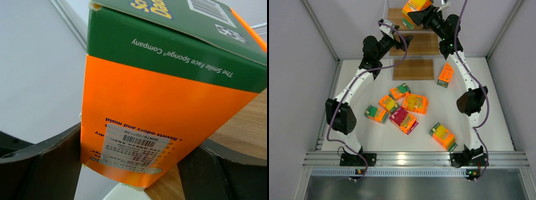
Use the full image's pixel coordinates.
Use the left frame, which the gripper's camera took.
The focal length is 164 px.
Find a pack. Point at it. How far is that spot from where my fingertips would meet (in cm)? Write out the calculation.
Where the fingertips would meet: at (129, 123), depth ≈ 14.9 cm
Pack: at (167, 100), depth ≈ 6.8 cm
Forward = object depth − fingertip depth = 6.8 − 14.9 = -8.1 cm
Right of the fingertips ≈ 1.8 cm
Down from the fingertips ≈ -2.0 cm
Total distance = √(forward² + right² + down²) = √((-8.1)² + 1.8² + (-2.0)²) = 8.5 cm
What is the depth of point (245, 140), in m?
0.148
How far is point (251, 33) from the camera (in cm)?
6.7
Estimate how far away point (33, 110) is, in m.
0.634
